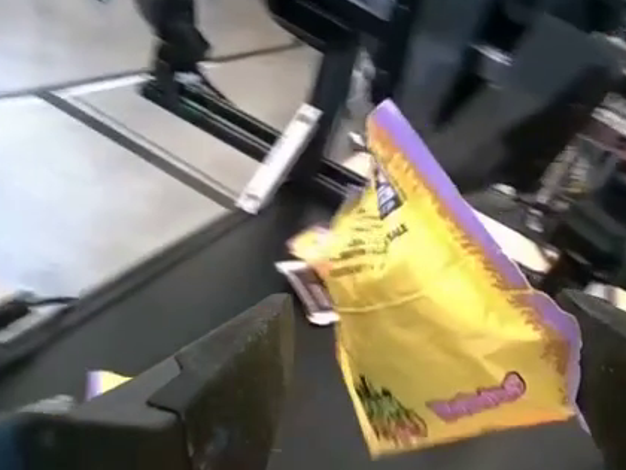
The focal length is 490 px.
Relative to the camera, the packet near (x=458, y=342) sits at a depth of 0.095m.
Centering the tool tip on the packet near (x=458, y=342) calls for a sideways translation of 0.006m to the right.
